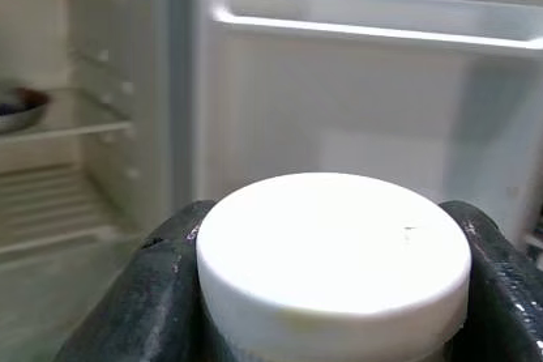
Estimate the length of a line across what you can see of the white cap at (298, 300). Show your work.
True span ≈ 3.3 cm
Opposite edges: (205, 300), (466, 300)
Span in the image = 466 - 205 = 261 px
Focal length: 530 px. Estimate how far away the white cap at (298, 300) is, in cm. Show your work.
Distance from the camera = focal length · true span / span in the image = 530 · 3.3 / 261 = 6.7 cm
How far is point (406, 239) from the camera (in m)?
0.070
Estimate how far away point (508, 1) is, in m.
0.473
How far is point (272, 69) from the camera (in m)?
0.568
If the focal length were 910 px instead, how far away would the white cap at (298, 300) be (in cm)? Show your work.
Distance from the camera = focal length · true span / span in the image = 910 · 3.3 / 261 = 11.5 cm
